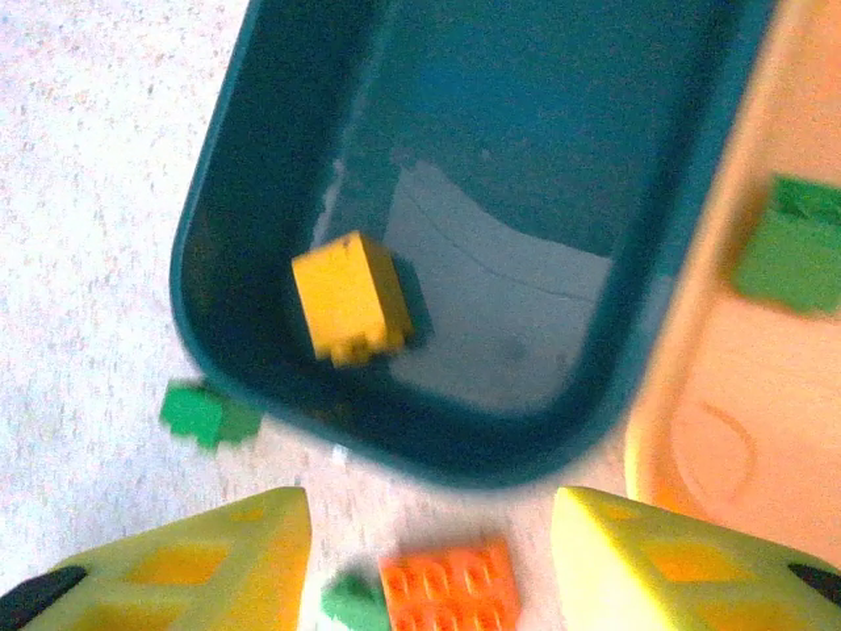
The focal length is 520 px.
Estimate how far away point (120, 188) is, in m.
0.288
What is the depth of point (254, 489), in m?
0.243
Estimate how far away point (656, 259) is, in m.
0.143
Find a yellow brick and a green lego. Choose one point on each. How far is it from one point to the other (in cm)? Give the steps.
Yellow brick: at (346, 279), depth ≈ 19.8 cm
Green lego: at (790, 266), depth ≈ 16.1 cm
Gap across the image ≈ 14.6 cm
Depth gap = 19.8 - 16.1 = 3.7 cm
Total distance = sqrt(gap across the image^2 + depth gap^2) = sqrt(14.6^2 + 3.7^2) = 15.1 cm
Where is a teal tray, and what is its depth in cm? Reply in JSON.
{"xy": [527, 145], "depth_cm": 21.3}
